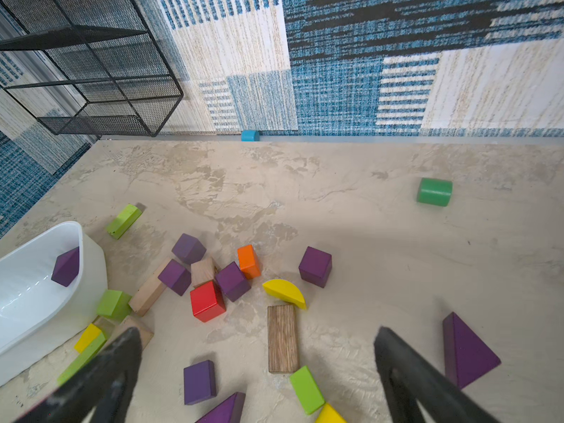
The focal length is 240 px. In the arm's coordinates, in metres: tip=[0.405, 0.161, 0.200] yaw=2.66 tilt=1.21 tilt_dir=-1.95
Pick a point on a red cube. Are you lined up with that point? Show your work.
Red cube: pixel (204, 295)
Spot straight below the gripper: (305, 395)
Error right in the picture ≈ -0.107 m
Error up in the picture ≈ 0.091 m
Picture right, in the arm's axes = (cos(yaw), sin(yaw)) = (cos(2.66), sin(2.66)) = (-0.886, 0.463)
Picture up, in the arm's axes = (-sin(yaw), cos(yaw)) = (-0.463, -0.886)
Move = error right × picture right + error up × picture up = -0.107 × (-0.886, 0.463) + 0.091 × (-0.463, -0.886) = (0.053, -0.130) m
New position = tip + move = (0.405, 0.161) + (0.053, -0.130) = (0.458, 0.031) m
Distance to move = √(0.053² + (-0.130)²) = 0.140 m
Lined up (within 0.02 m)? 0.140 ≥ 0.02, so no
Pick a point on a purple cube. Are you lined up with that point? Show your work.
Purple cube: pixel (315, 266)
Spot straight below the gripper: (305, 395)
Error right in the picture ≈ 0.026 m
Error up in the picture ≈ 0.110 m
Picture right, in the arm's axes = (cos(yaw), sin(yaw)) = (cos(2.66), sin(2.66)) = (-0.886, 0.463)
Picture up, in the arm's axes = (-sin(yaw), cos(yaw)) = (-0.463, -0.886)
Move = error right × picture right + error up × picture up = 0.026 × (-0.886, 0.463) + 0.110 × (-0.463, -0.886) = (-0.074, -0.085) m
New position = tip + move = (0.405, 0.161) + (-0.074, -0.085) = (0.331, 0.076) m
Distance to move = √((-0.074)² + (-0.085)²) = 0.113 m
Lined up (within 0.02 m)? 0.113 ≥ 0.02, so no
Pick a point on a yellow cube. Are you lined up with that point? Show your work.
Yellow cube: pixel (92, 331)
Spot straight below the gripper: (305, 395)
Error right in the picture ≈ -0.270 m
Error up in the picture ≈ 0.069 m
Picture right, in the arm's axes = (cos(yaw), sin(yaw)) = (cos(2.66), sin(2.66)) = (-0.886, 0.463)
Picture up, in the arm's axes = (-sin(yaw), cos(yaw)) = (-0.463, -0.886)
Move = error right × picture right + error up × picture up = -0.270 × (-0.886, 0.463) + 0.069 × (-0.463, -0.886) = (0.207, -0.186) m
New position = tip + move = (0.405, 0.161) + (0.207, -0.186) = (0.612, -0.025) m
Distance to move = √(0.207² + (-0.186)²) = 0.278 m
Lined up (within 0.02 m)? 0.278 ≥ 0.02, so no
